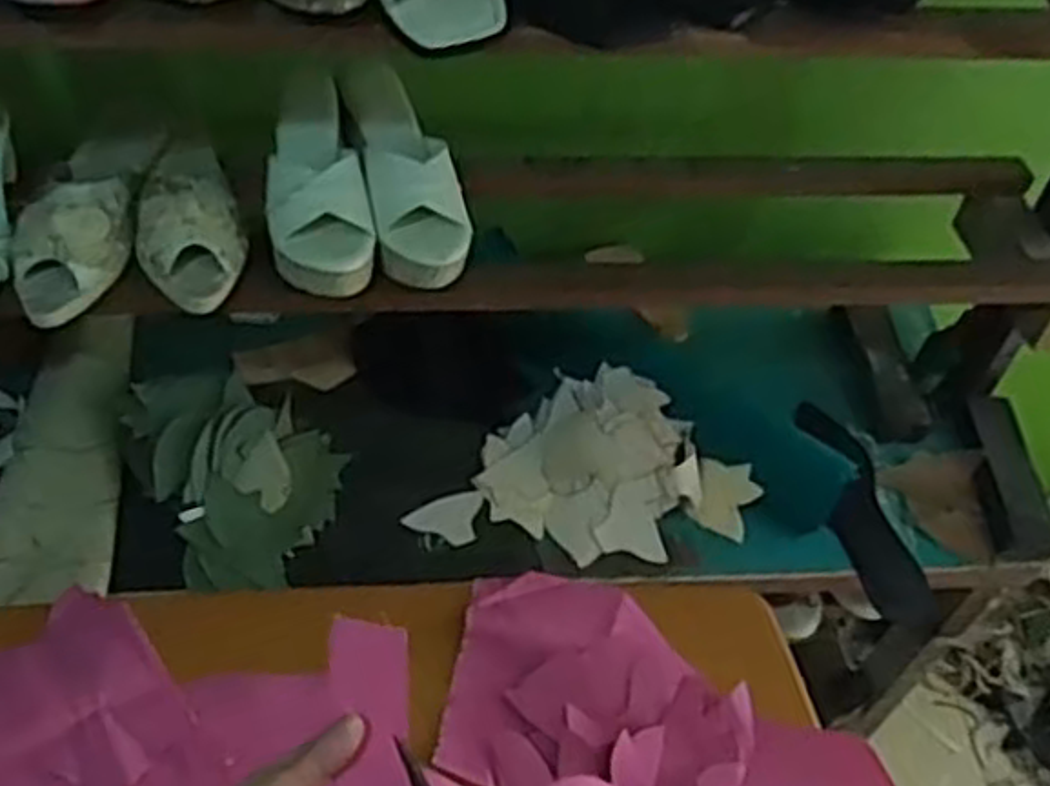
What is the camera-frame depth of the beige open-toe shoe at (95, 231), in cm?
94.9
